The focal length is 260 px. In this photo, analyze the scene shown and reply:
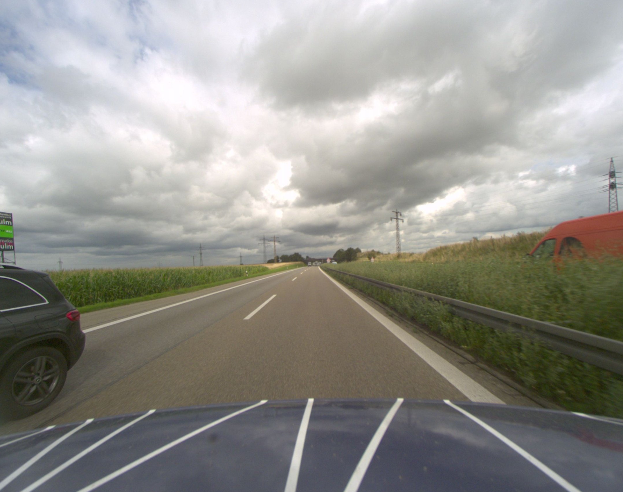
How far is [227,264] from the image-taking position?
163 ft

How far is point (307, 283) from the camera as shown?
21.5 meters

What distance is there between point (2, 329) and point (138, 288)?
18.7m

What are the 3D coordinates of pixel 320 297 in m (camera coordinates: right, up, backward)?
(0.45, -2.48, -12.57)

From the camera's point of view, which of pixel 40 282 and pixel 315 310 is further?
pixel 315 310

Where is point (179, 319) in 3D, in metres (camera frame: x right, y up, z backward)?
(-4.31, -2.40, -8.48)

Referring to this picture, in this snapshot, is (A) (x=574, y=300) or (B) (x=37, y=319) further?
(A) (x=574, y=300)

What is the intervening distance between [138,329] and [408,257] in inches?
3062

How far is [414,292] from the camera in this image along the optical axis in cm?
728

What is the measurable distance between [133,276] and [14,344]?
64.3 feet

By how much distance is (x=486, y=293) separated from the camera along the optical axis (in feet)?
14.9

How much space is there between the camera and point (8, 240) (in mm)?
77898

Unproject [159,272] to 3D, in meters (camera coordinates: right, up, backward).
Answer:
(-13.18, -2.33, -22.78)

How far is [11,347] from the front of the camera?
2637 millimetres

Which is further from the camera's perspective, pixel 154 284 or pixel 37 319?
pixel 154 284

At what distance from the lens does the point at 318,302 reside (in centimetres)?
1083

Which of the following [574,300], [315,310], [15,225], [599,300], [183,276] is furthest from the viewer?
[15,225]

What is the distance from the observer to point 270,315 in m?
8.56

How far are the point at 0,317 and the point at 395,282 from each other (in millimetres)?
9069

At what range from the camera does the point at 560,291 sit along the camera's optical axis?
3865mm

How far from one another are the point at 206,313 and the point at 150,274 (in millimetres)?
15239

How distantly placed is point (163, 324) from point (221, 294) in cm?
799

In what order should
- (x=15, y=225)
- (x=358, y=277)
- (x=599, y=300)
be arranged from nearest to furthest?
1. (x=599, y=300)
2. (x=358, y=277)
3. (x=15, y=225)
